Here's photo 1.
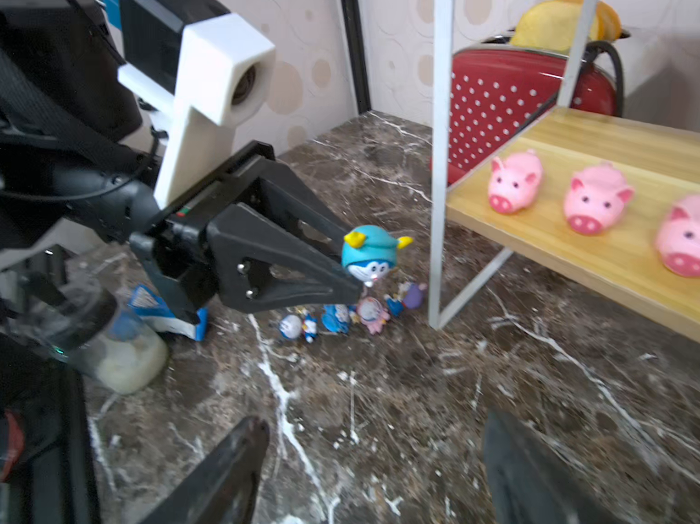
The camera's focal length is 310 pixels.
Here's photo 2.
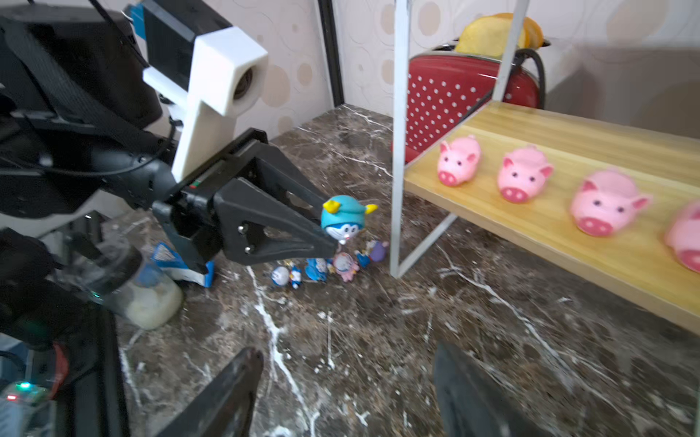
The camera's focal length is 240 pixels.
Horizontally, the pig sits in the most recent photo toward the right.
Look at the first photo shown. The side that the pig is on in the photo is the right.
